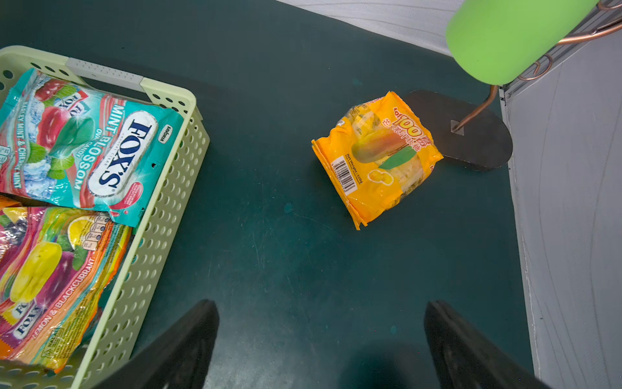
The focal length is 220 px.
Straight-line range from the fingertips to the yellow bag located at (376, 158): 25.6 centimeters.
